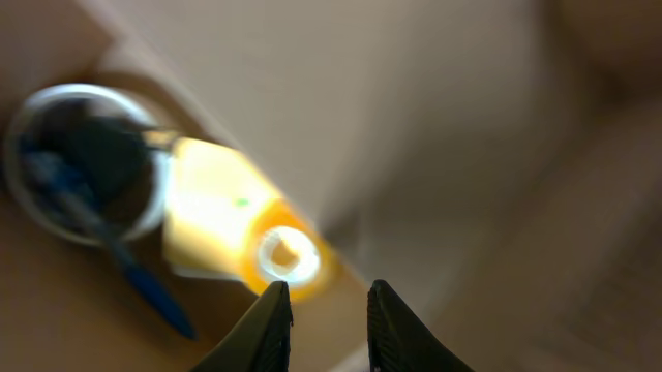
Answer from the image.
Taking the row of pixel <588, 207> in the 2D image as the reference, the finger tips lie below it.
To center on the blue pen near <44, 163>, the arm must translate left.
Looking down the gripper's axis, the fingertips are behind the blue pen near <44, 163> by 10.2 cm.
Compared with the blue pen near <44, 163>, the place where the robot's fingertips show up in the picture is lower.
